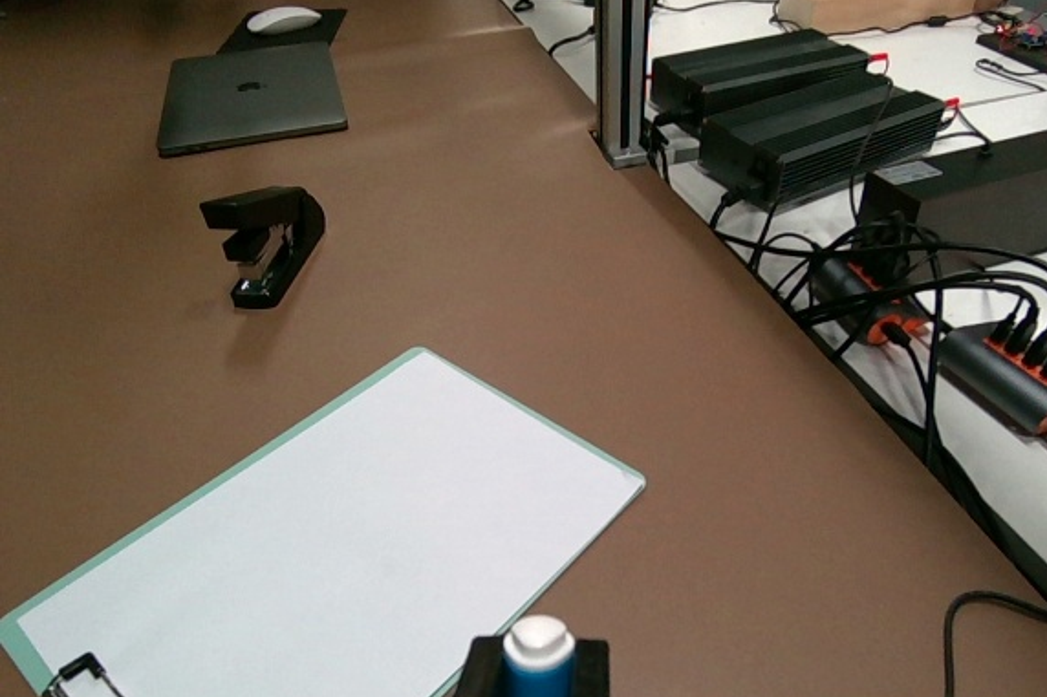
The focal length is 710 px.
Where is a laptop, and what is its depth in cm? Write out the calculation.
Position in the image: (229, 99)
Opposite edges: (163, 110), (336, 82)
Span in the image = √((336 - 163)² + (110 - 82)²) = 175 px
True span ≈ 21.1 cm
Depth = focal length × true span / span in the image = 710 × 21.1 / 175 = 85.6 cm
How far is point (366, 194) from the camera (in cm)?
72.7
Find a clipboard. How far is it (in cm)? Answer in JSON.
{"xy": [315, 589], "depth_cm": 39.7}
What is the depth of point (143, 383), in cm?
52.7
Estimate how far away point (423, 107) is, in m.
0.890
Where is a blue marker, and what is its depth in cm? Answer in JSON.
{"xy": [539, 644], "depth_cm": 14.7}
